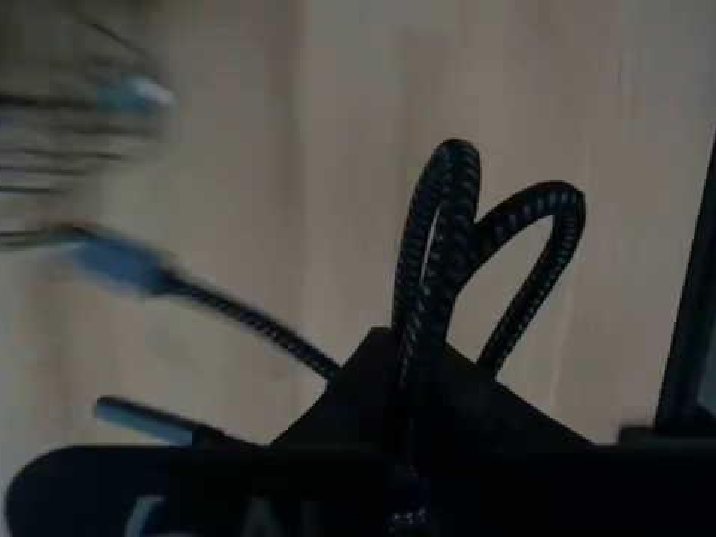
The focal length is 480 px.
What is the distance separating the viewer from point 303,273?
0.248 metres

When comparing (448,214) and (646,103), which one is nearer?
(448,214)

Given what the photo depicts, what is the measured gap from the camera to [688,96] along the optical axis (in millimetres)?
227

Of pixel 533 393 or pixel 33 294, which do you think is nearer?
pixel 33 294

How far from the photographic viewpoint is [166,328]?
0.835 feet

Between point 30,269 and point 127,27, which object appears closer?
point 127,27

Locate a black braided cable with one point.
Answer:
(442, 254)

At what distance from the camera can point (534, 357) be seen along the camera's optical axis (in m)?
0.268

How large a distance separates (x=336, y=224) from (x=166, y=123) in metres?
0.092

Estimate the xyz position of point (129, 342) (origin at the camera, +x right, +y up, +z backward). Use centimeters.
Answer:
(-12.1, -3.9, -25.6)

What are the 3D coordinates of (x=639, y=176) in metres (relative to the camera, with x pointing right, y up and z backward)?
(0.141, 0.046, -0.239)

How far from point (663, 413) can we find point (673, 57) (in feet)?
0.639

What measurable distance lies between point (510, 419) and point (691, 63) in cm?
23.8

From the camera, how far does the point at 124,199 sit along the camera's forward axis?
9.25 inches

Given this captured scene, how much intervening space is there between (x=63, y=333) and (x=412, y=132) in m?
0.207

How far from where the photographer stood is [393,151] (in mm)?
232

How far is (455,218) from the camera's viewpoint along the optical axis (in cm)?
8.3

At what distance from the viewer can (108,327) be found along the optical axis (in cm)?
25.3
